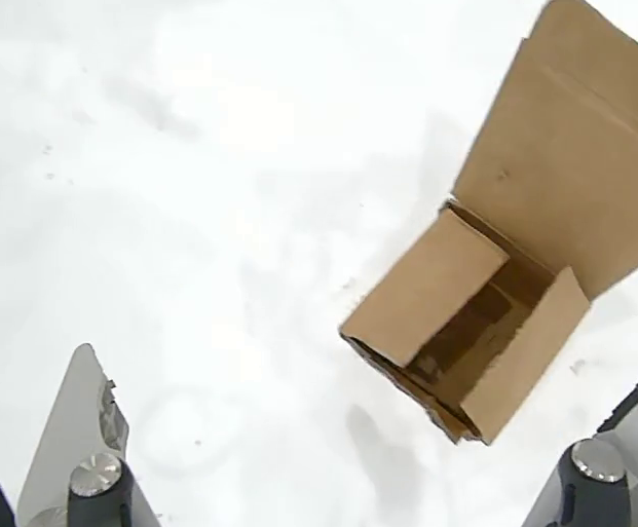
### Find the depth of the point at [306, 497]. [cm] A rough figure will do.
In camera coordinates, the point at [306, 497] has a depth of 29 cm.

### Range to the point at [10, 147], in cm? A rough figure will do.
The point at [10, 147] has a depth from the camera of 40 cm.

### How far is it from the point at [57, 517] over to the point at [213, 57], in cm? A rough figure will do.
The direct distance between the point at [57, 517] and the point at [213, 57] works out to 35 cm.

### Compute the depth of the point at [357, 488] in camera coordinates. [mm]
In camera coordinates, the point at [357, 488] has a depth of 287 mm.

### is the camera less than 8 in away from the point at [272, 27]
No

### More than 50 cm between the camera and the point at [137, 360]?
No

